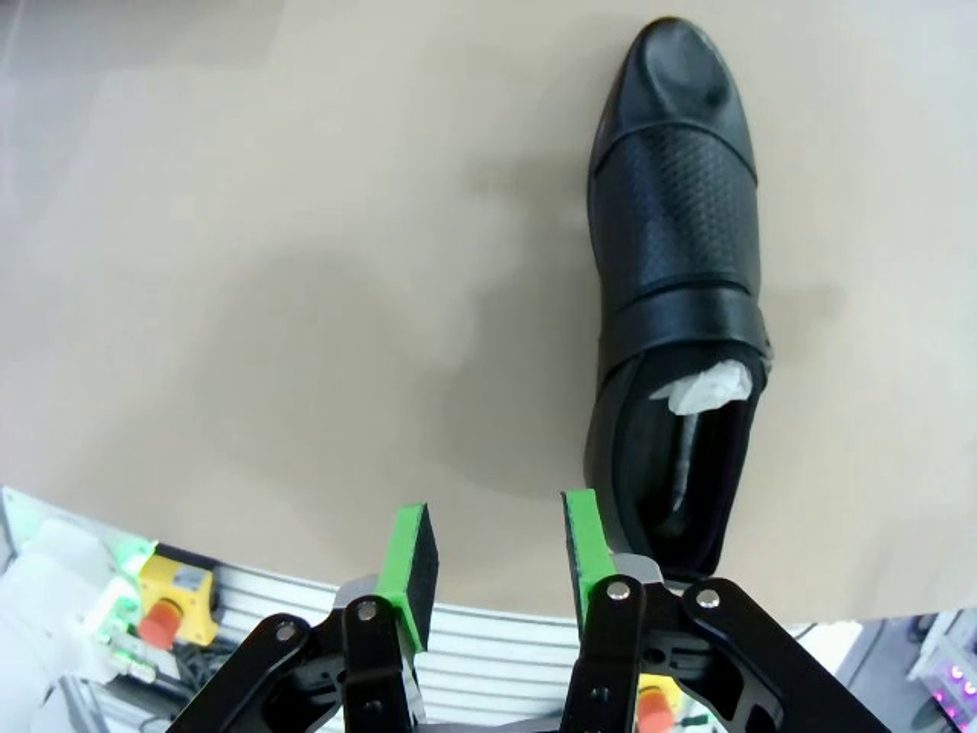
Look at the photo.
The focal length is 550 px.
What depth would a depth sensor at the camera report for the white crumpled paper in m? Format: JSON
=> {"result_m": 0.208}
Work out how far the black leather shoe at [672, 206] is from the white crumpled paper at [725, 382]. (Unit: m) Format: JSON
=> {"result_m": 0.077}
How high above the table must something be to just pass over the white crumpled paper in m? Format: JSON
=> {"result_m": 0.093}
